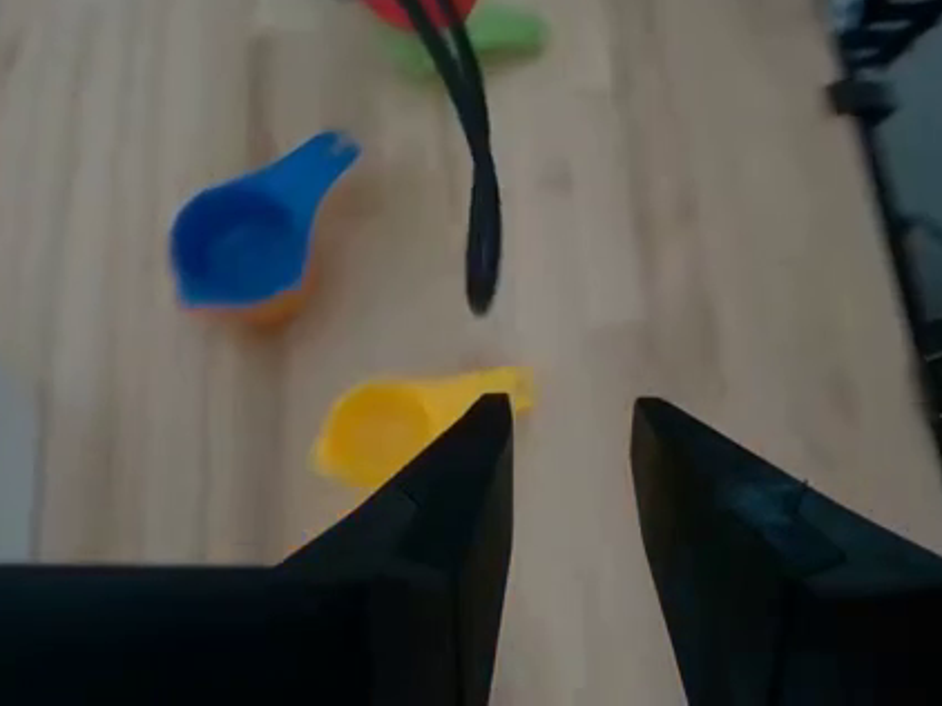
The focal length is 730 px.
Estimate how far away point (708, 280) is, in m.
0.529
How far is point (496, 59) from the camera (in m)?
0.562
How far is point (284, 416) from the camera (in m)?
0.459
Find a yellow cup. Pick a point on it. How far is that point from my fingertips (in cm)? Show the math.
Where the fingertips would meet: pixel (587, 436), depth ≈ 11.0 cm
Yellow cup: pixel (393, 414), depth ≈ 45.0 cm
Forward = object depth - fingertip depth = 45.0 - 11.0 = 34.0 cm
Right of the fingertips ≈ -8.9 cm
Down from the fingertips ≈ 4.6 cm
Distance = sqrt(forward^2 + right^2 + down^2) = sqrt(34.0^2 + (-8.9)^2 + 4.6^2) = 35.4 cm
